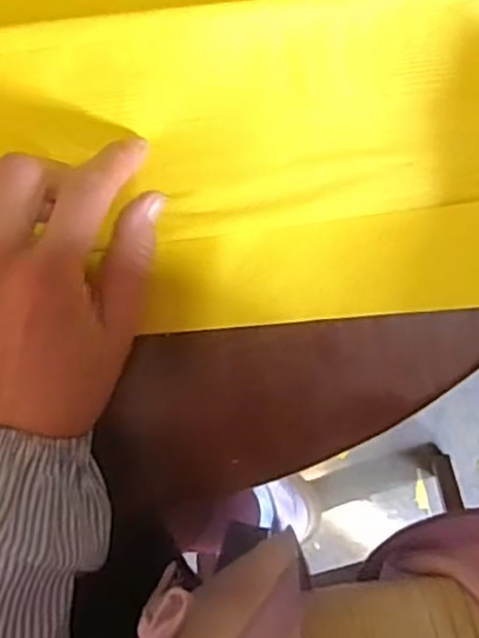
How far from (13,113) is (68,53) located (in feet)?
0.129

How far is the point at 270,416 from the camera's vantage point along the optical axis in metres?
0.410

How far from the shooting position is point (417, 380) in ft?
1.324

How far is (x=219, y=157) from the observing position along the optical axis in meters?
0.364

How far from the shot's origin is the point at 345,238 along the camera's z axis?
0.376 m

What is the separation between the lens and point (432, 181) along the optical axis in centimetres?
36.5

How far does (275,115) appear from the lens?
0.361m

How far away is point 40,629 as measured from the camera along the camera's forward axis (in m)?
0.339

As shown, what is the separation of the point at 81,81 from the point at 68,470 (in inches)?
7.21

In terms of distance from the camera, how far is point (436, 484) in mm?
920

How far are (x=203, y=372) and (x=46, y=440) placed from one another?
0.324ft

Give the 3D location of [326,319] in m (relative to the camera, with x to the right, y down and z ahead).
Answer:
(0.048, -0.001, 0.392)

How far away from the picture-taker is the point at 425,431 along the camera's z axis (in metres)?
0.933

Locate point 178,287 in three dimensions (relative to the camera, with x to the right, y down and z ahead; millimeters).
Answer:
(-30, -17, 376)

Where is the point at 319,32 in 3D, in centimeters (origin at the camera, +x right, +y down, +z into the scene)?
(4.1, -14.5, 35.5)

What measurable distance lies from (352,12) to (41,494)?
0.885 feet

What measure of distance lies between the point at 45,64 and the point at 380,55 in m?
0.164

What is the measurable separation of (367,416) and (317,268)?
0.090m
